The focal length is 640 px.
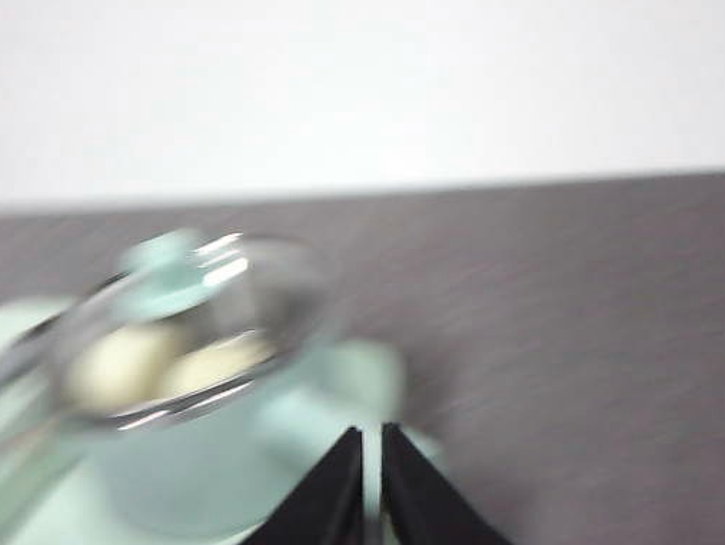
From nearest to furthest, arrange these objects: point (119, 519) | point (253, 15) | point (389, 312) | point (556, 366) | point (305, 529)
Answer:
point (305, 529)
point (119, 519)
point (556, 366)
point (389, 312)
point (253, 15)

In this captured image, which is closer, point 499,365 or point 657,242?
point 499,365

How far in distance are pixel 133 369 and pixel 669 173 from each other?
2.000ft

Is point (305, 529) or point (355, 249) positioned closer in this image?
point (305, 529)

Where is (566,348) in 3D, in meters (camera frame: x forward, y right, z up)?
(0.496, 0.158, -0.059)

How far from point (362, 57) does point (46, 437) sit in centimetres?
54.0

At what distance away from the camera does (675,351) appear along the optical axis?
47.1 cm

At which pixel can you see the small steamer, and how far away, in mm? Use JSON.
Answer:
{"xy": [208, 454], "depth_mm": 305}

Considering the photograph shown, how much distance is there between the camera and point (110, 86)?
86.7 centimetres

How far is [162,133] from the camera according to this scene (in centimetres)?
88.2

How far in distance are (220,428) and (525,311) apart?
1.058ft

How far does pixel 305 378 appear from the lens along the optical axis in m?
0.325

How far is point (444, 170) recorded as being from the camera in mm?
794

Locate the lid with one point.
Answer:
(193, 326)

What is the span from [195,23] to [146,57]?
0.087 metres

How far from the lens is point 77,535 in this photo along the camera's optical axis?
0.349 metres

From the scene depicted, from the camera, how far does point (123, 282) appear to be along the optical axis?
395 millimetres

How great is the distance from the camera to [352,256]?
686 millimetres

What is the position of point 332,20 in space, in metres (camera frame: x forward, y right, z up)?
(0.743, -0.034, 0.285)
